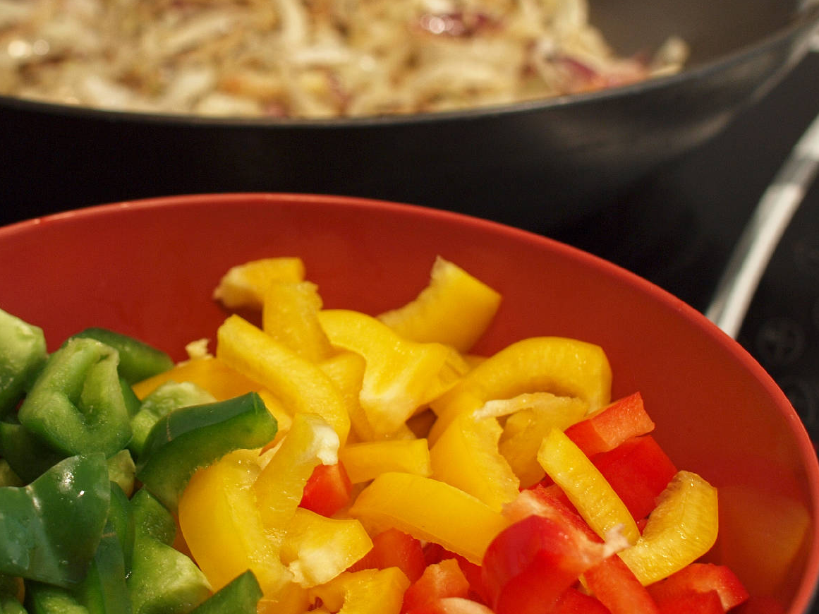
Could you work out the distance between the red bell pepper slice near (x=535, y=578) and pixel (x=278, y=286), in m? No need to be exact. 0.12
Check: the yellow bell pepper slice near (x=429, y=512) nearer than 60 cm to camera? Yes
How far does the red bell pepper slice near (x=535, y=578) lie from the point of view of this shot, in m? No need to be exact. 0.31
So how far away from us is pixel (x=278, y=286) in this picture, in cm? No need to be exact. 40
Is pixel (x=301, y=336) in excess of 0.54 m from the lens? No
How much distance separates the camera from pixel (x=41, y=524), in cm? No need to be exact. 32
